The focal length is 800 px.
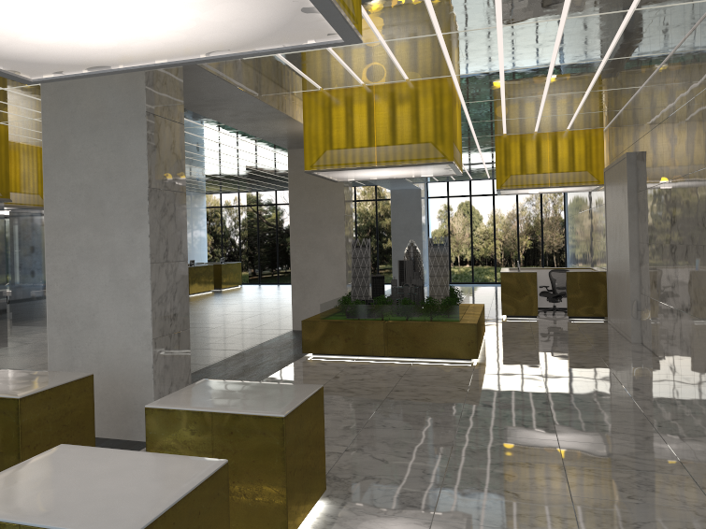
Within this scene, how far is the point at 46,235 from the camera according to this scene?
411 inches

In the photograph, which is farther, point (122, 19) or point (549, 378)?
point (549, 378)

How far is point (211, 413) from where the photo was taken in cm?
687

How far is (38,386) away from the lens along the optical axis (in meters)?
7.78

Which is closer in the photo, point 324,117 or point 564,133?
point 324,117

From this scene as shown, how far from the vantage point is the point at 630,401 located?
1401 cm

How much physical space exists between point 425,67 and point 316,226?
851 cm

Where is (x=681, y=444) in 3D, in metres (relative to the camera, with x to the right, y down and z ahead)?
(3.86, 2.20, 11.25)

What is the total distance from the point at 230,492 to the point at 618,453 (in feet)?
18.2

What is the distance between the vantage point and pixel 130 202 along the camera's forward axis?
10219 mm

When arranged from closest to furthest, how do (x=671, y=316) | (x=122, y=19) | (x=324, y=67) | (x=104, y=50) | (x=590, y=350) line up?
(x=122, y=19), (x=104, y=50), (x=324, y=67), (x=671, y=316), (x=590, y=350)

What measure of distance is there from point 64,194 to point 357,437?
16.7 ft

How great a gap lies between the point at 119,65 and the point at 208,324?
19551mm

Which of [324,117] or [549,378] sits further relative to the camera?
[324,117]

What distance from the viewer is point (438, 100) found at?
56.9 ft

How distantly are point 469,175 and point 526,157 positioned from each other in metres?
17.5

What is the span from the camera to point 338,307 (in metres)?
18.5

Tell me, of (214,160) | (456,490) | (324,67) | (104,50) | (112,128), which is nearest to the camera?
(104,50)

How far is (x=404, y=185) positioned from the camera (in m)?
42.4

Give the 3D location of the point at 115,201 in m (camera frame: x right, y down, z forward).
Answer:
(-3.10, -0.84, 10.25)

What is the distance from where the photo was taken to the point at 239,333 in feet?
76.1

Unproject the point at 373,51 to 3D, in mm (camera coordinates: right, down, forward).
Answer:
(343, -3723, 14470)

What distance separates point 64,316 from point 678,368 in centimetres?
1172
